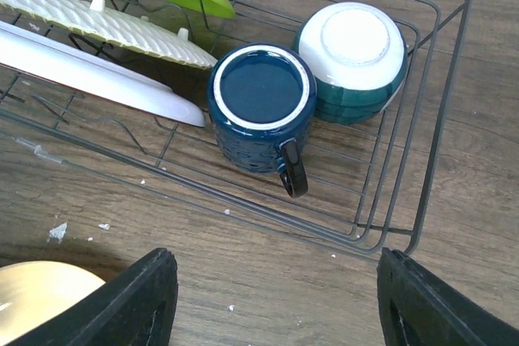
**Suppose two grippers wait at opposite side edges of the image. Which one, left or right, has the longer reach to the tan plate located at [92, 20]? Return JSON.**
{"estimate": "right"}

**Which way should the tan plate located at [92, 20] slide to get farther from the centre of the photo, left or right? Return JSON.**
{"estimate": "left"}

